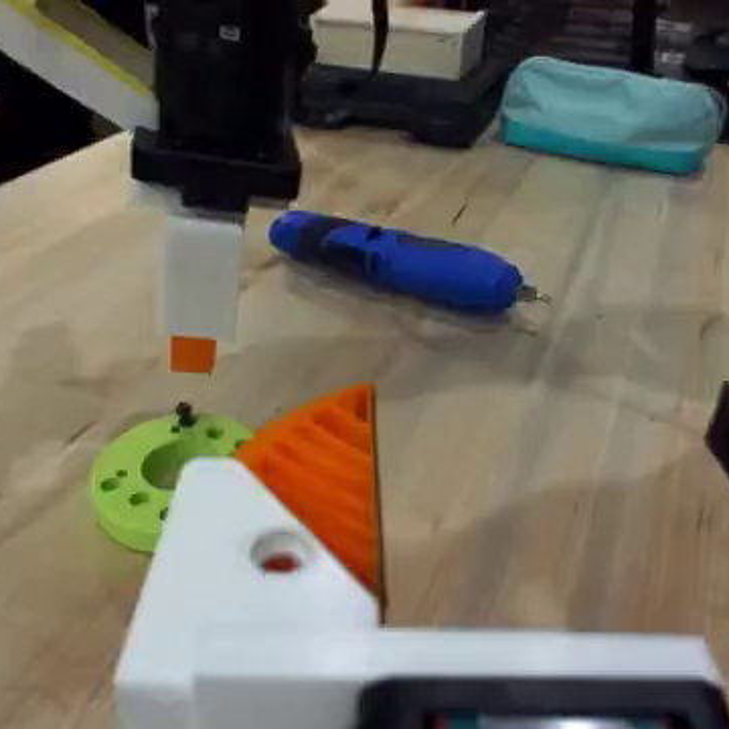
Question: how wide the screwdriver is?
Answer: Looks like 5 cm.

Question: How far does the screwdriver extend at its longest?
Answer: That's around 22 cm.

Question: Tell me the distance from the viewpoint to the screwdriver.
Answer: Looks like 54 cm.

